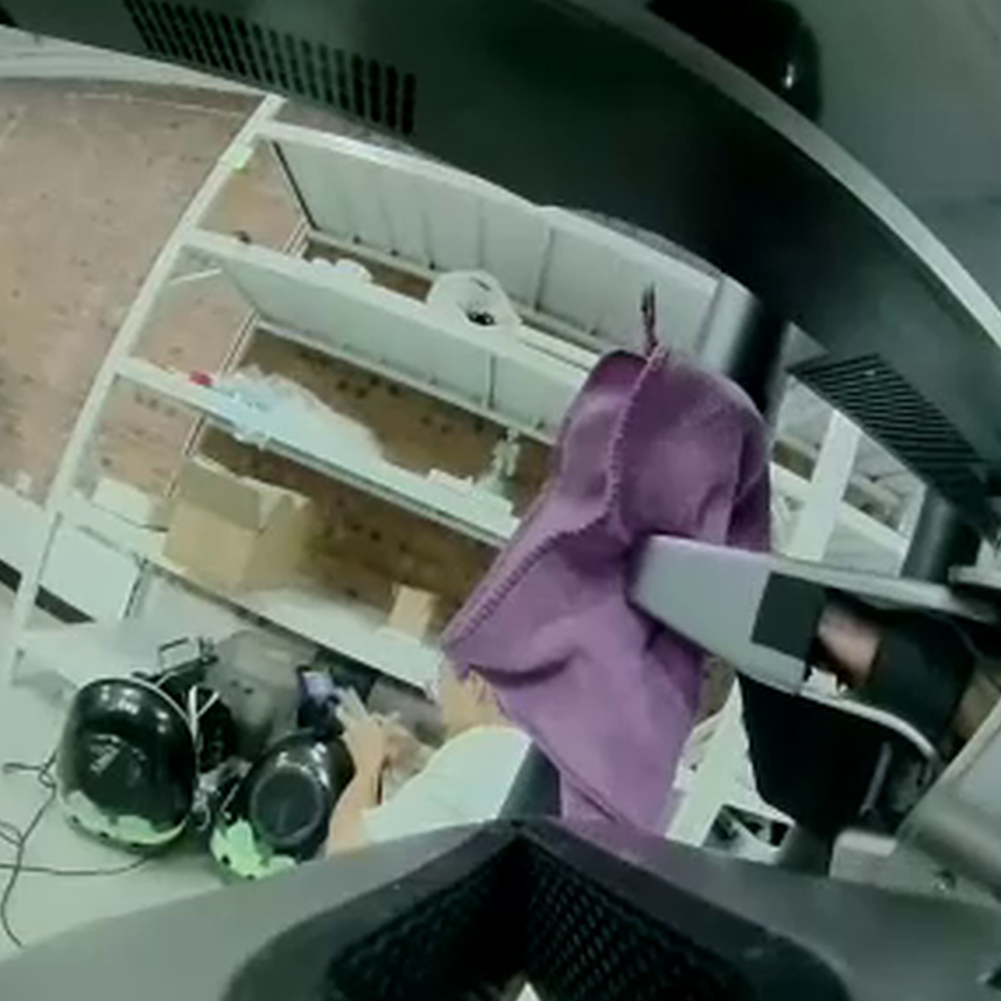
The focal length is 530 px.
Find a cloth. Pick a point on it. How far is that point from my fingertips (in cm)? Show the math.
Where the fingertips would meet: at (542, 812), depth ≈ 11.0 cm
Cloth: at (603, 575), depth ≈ 17.1 cm
Ahead = object depth - fingertip depth = 17.1 - 11.0 = 6.1 cm
Right of the fingertips ≈ 2.4 cm
Down from the fingertips ≈ -5.1 cm
Straight-line distance = √(ahead² + right² + down²) = √(6.1² + 2.4² + (-5.1)²) = 8.3 cm
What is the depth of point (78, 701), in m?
0.846
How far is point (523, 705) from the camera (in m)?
0.170
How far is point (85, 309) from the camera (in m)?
1.797
